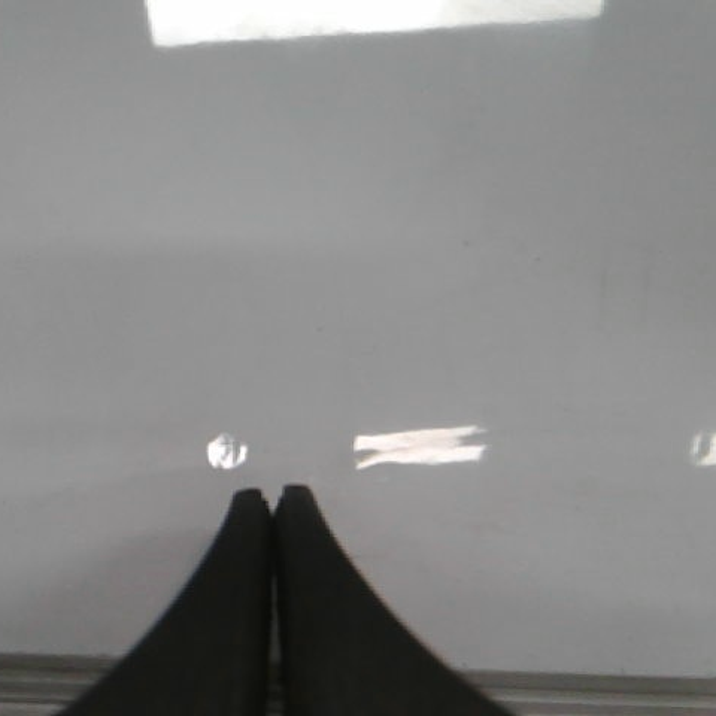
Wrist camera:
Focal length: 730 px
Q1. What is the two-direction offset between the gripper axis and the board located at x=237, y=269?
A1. Left 0.7 cm, up 3.3 cm

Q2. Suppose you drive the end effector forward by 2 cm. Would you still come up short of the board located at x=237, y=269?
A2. Yes

